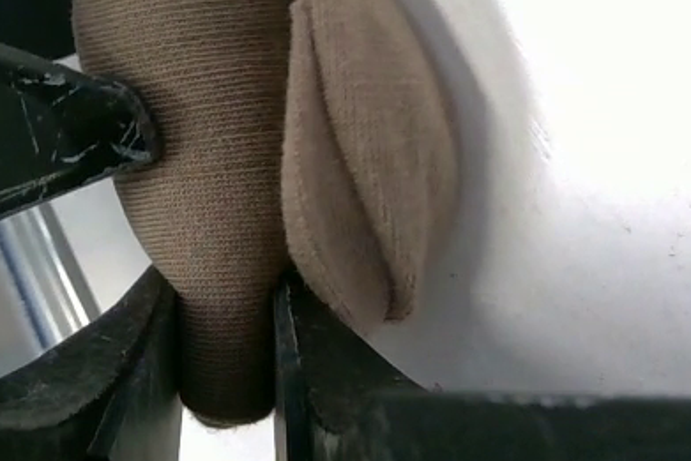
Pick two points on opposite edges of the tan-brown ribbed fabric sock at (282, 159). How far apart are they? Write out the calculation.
Real span ≈ 5.6 cm
Edges: (124, 205), (445, 112)
Span in the image = √((445 − 124)² + (205 − 112)²) = 334 px
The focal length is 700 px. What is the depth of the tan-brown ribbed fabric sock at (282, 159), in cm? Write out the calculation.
Depth = focal length × real span ÷ span in the image = 700 × 5.6 ÷ 334 = 11.7 cm
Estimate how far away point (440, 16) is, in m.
0.110
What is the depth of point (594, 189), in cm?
9.7
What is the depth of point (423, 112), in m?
0.111
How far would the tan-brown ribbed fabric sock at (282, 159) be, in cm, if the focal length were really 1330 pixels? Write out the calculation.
Depth = focal length × real span ÷ span in the image = 1330 × 5.6 ÷ 334 = 22.3 cm
